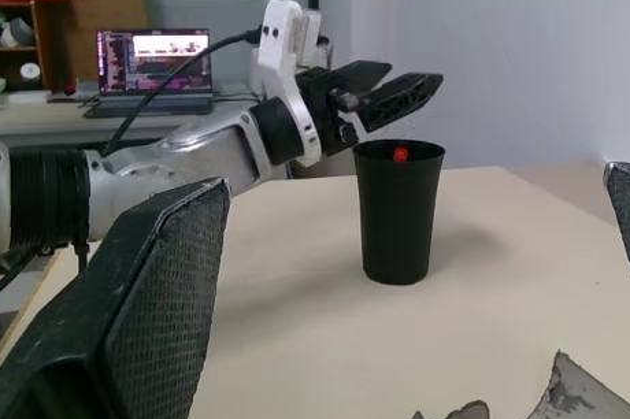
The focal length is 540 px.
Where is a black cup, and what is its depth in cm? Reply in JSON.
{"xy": [396, 219], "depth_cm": 45.1}
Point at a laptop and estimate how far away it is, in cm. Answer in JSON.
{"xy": [129, 73], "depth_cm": 153.2}
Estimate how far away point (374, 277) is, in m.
0.47
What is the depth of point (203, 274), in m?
0.09
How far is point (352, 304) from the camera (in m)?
0.44
